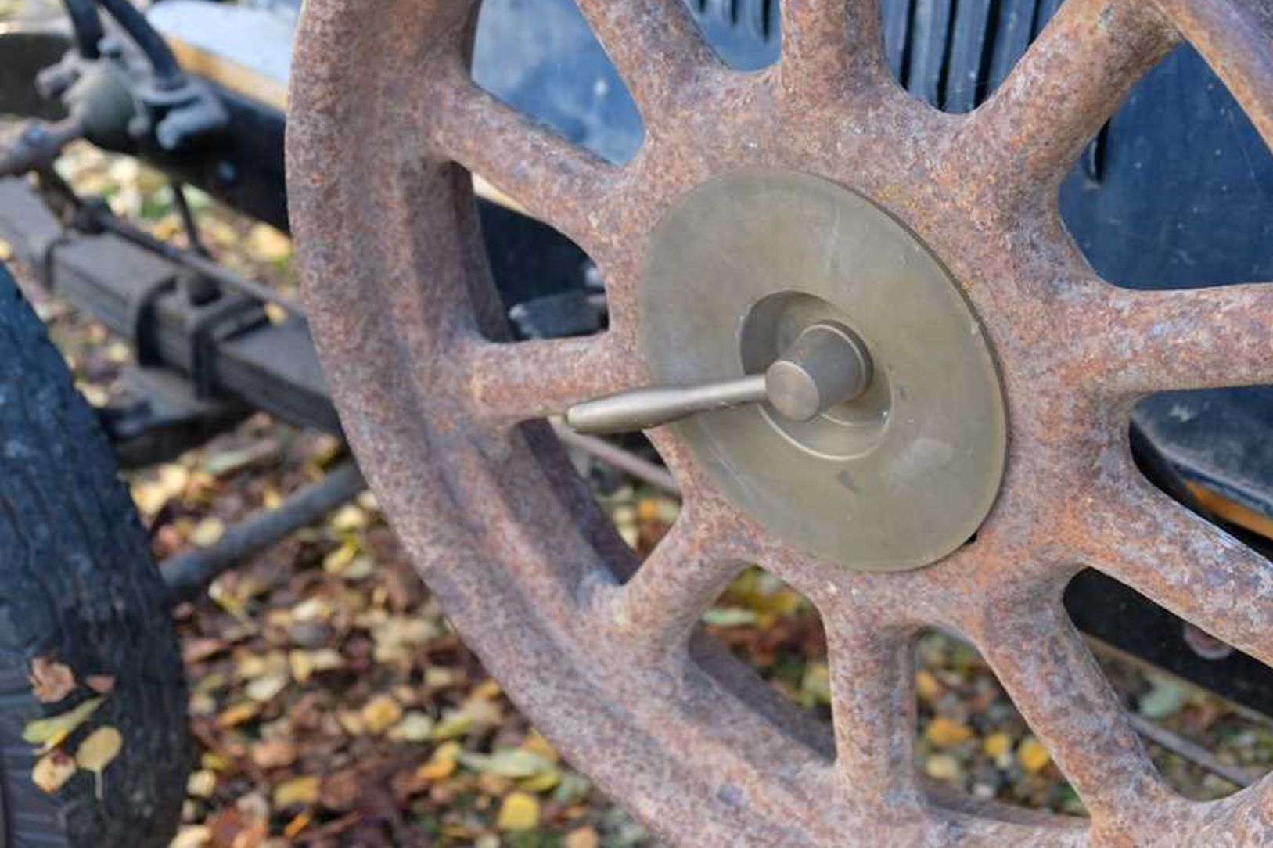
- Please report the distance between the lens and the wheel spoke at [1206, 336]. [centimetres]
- 109 cm
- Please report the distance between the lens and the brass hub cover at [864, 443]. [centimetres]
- 123 cm
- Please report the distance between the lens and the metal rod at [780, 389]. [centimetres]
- 120 cm
